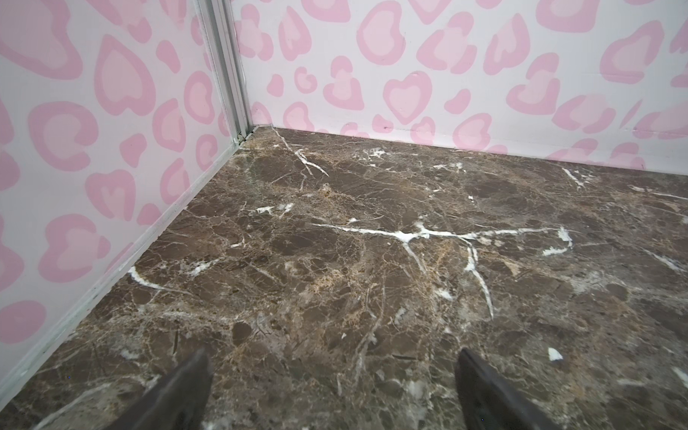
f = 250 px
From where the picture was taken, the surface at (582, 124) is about 15.6 in away.
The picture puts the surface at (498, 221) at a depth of 11.7 in.
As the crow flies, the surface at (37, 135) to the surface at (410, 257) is 13.7 in.
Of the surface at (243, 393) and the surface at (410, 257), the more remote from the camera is the surface at (410, 257).
